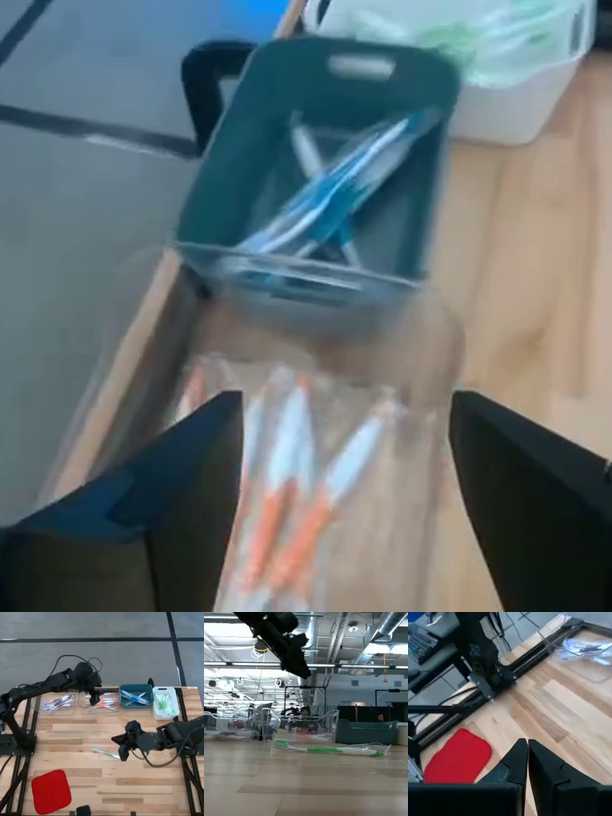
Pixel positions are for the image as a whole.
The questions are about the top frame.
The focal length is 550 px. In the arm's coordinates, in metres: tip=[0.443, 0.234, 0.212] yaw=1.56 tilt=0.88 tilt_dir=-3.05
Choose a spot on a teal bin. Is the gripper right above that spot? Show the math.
Teal bin: at (329, 203)
Where the gripper would land: (374, 549)
Gap right in the image ≈ -0.017 m
Gap up in the image ≈ 0.203 m
Image right, in the arm's axes = (cos(yaw), sin(yaw)) = (cos(1.56), sin(1.56)) = (0.011, 1.000)
Image up, in the arm's axes = (-sin(yaw), cos(yaw)) = (-1.000, 0.011)
Move = gap right × image right + gap up × image up = -0.017 × (0.011, 1.000) + 0.203 × (-1.000, 0.011) = (-0.203, -0.015) m
Target = tip + move = (0.443, 0.234) + (-0.203, -0.015) = (0.240, 0.219) m
Distance to move = √((-0.203)² + (-0.015)²) = 0.204 m
Lined up (within 0.02 m)? 0.204 ≥ 0.02, so no
